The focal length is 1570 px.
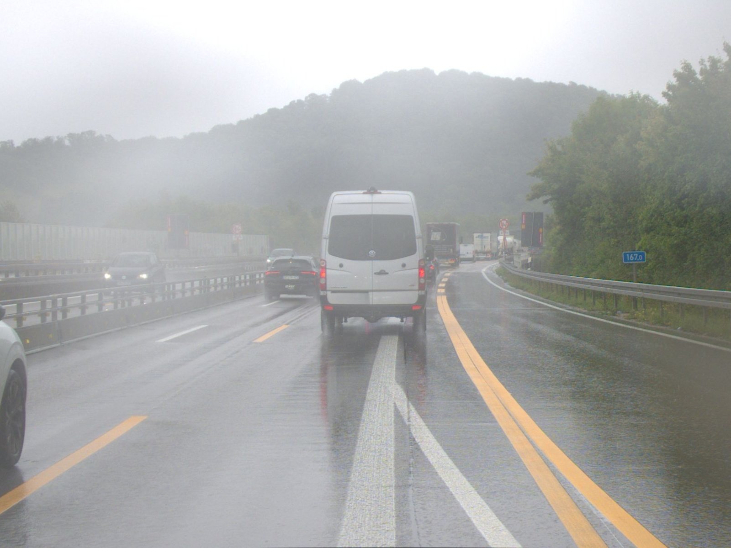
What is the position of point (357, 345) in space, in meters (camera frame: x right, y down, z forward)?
(-0.15, 1.26, 27.85)

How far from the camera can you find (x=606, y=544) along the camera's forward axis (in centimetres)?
807

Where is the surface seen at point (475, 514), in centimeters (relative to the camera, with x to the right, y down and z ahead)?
(63, 138, 905)

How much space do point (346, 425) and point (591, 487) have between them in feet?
58.8

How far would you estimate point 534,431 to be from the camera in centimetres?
1301

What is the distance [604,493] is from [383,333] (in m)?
18.3

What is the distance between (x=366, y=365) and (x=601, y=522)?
19444mm

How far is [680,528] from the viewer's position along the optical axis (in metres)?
8.45

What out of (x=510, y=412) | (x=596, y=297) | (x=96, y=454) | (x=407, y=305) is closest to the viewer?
(x=96, y=454)

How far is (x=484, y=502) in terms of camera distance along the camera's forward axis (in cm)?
939

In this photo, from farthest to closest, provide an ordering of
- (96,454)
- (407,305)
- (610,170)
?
(610,170), (407,305), (96,454)

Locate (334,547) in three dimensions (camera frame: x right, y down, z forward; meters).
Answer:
(-0.16, 1.39, 7.99)

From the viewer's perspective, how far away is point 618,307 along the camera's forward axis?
1604 inches

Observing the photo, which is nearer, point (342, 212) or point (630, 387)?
point (342, 212)

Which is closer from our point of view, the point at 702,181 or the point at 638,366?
the point at 638,366

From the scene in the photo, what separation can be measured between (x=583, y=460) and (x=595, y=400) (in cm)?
2592

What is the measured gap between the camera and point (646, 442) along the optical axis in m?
36.6

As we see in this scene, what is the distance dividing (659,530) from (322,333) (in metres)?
19.5

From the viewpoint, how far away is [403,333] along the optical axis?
91.5 feet

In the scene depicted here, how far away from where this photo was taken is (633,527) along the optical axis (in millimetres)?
8580

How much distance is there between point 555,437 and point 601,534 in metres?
4.20

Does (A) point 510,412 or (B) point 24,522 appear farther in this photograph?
(A) point 510,412

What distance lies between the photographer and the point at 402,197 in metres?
27.9
